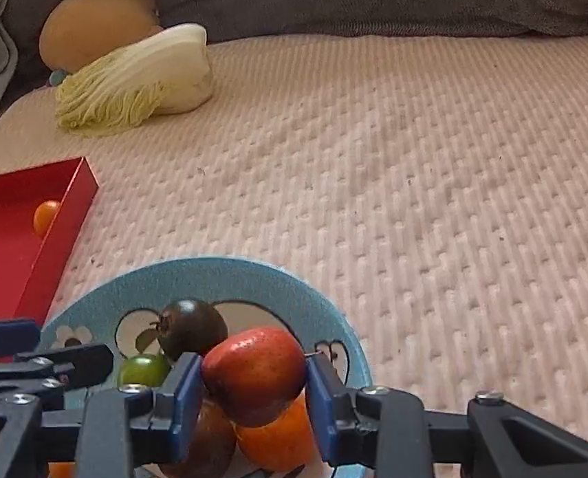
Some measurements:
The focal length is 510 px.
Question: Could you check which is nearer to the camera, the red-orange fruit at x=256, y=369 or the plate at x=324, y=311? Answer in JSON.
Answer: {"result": "red-orange fruit"}

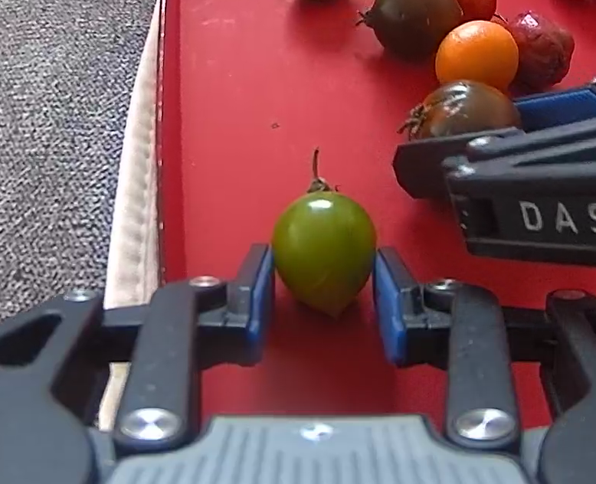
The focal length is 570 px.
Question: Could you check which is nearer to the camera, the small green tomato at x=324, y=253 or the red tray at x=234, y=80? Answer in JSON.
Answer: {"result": "small green tomato"}

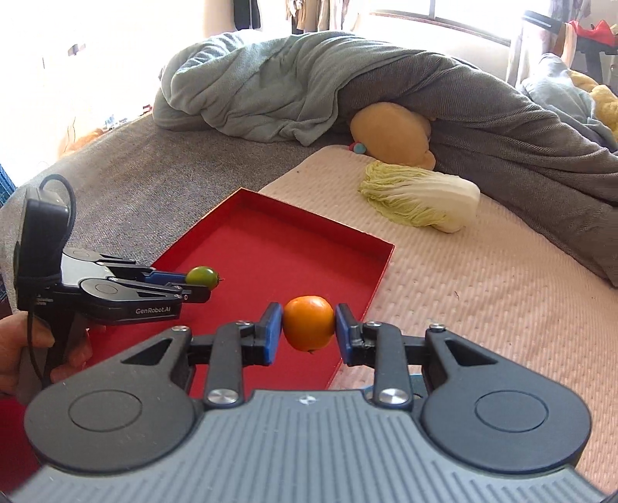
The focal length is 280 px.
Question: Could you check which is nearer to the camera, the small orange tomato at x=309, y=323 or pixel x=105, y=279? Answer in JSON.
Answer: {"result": "small orange tomato at x=309, y=323"}

